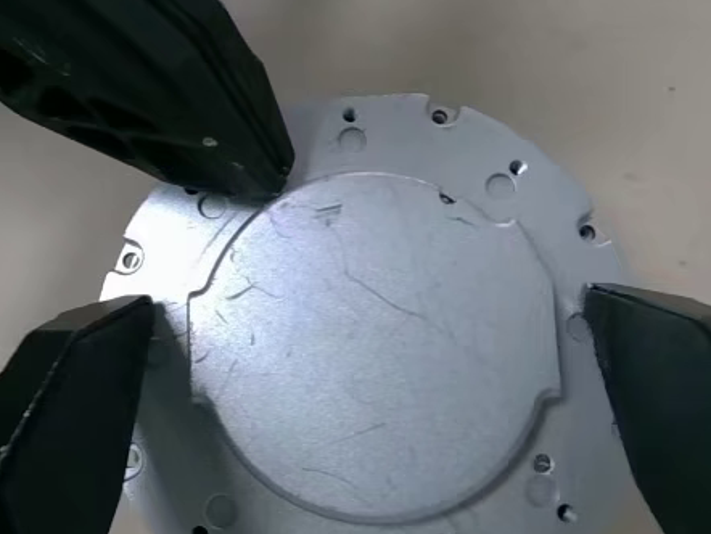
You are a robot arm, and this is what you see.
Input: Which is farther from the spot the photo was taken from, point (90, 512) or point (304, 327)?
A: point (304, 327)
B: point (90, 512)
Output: A
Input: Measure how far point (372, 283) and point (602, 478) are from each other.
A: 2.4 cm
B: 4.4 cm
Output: B
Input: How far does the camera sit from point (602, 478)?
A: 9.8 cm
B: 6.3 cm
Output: A
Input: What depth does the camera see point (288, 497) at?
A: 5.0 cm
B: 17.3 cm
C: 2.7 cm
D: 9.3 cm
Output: D
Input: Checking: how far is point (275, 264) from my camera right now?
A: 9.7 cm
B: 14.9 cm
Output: A
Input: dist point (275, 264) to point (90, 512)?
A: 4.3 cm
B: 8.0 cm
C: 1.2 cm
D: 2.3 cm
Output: A
